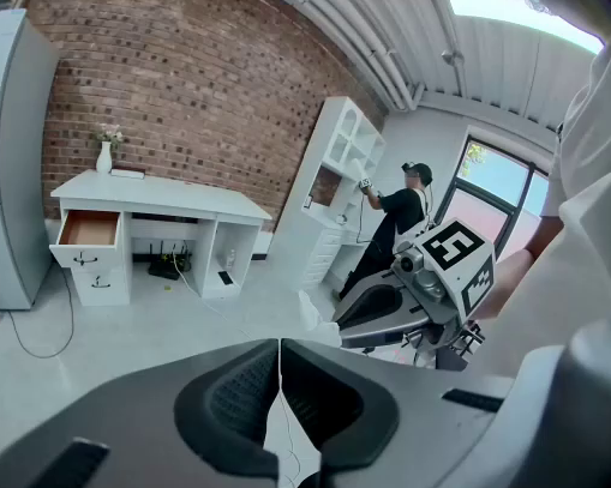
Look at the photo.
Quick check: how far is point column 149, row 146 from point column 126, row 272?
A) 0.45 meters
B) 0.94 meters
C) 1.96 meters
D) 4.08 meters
B) 0.94 meters
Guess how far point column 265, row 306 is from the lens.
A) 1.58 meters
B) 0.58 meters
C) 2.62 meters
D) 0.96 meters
A) 1.58 meters
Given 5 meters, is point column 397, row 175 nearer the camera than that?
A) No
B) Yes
B) Yes
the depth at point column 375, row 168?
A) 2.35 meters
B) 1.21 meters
A) 2.35 meters
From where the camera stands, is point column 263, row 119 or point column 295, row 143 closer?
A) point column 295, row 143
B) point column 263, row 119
B) point column 263, row 119
